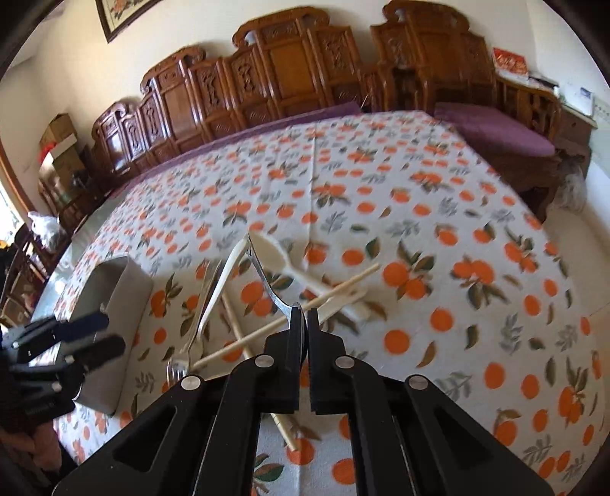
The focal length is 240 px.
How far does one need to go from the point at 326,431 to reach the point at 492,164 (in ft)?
2.805

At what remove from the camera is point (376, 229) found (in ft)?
0.785

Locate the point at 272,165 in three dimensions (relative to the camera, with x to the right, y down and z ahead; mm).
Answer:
(-57, -171, 410)

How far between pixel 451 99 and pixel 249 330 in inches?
54.29

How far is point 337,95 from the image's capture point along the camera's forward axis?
38.14 inches

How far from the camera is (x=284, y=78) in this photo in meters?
0.940

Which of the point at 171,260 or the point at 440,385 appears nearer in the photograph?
the point at 440,385

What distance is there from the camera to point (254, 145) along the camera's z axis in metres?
0.527

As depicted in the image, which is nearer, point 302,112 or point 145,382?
point 145,382

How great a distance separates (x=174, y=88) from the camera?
0.976 meters

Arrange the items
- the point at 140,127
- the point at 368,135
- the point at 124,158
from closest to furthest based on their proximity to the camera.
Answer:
the point at 368,135, the point at 140,127, the point at 124,158

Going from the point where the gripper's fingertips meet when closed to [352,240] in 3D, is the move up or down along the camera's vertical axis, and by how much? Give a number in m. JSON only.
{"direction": "up", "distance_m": 0.053}

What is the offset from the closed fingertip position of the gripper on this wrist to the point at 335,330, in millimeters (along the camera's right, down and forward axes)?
(24, 21, 51)

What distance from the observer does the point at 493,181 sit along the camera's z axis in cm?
24.6

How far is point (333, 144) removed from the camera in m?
0.416

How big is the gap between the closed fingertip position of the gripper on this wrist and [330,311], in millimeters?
62

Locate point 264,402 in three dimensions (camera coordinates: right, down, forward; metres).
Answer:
(-0.013, 0.046, 0.064)

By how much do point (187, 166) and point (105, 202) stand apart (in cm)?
126.0

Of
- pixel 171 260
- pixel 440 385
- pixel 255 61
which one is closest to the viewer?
pixel 440 385

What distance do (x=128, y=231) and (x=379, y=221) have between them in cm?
51.8

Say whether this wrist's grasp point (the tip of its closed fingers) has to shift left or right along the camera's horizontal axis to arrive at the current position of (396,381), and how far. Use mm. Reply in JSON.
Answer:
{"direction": "right", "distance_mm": 32}

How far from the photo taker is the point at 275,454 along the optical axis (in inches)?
4.79

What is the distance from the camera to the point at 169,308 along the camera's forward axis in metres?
0.239

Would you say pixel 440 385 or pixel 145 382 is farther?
pixel 145 382

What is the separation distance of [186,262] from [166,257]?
0.180ft

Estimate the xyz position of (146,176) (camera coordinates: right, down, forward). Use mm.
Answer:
(-999, -515, 1185)

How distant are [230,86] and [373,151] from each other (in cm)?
109.3
